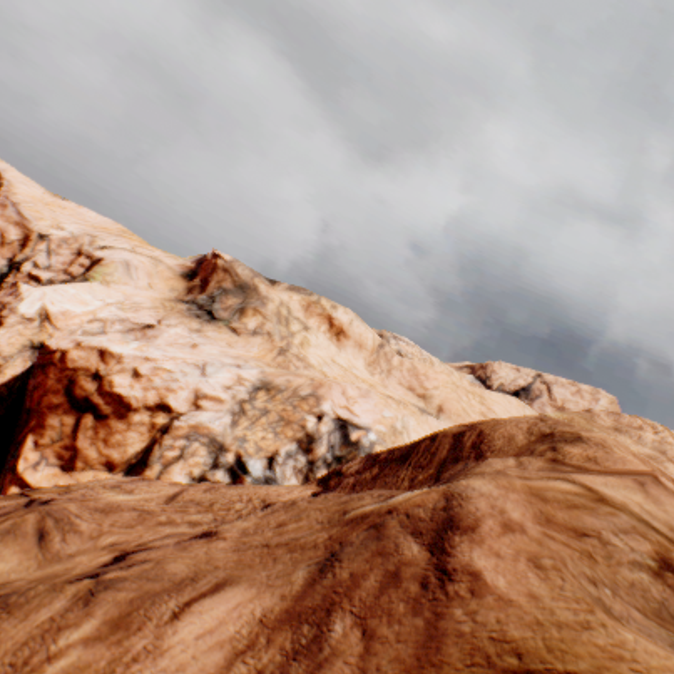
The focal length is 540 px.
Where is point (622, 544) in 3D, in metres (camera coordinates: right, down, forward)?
(3.49, 2.48, 6.48)

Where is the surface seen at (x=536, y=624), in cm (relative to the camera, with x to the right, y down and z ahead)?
(173, 241, 476)

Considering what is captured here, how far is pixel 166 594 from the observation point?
245 inches

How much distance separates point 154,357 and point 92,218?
2311cm

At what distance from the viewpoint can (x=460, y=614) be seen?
521 cm

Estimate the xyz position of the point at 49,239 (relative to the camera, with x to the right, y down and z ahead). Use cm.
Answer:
(-1863, -672, 3781)

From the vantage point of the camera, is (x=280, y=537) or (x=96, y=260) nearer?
(x=280, y=537)

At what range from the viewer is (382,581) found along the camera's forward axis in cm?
607

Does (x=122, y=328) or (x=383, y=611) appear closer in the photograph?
(x=383, y=611)

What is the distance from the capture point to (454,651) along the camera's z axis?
16.0ft

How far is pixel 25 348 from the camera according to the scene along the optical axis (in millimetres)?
29604

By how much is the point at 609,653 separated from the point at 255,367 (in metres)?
27.6

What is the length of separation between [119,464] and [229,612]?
2080 centimetres

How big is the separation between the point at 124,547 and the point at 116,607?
8.79 ft

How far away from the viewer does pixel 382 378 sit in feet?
140

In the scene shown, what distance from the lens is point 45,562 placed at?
27.0ft

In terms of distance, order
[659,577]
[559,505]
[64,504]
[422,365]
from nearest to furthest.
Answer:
1. [659,577]
2. [559,505]
3. [64,504]
4. [422,365]

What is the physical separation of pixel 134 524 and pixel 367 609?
5.07m

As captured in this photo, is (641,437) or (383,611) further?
(641,437)

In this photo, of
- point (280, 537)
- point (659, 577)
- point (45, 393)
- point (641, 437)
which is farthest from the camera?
point (45, 393)

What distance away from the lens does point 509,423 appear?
1214 cm

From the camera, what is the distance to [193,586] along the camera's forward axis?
6.51m

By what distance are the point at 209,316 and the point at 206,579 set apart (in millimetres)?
31339
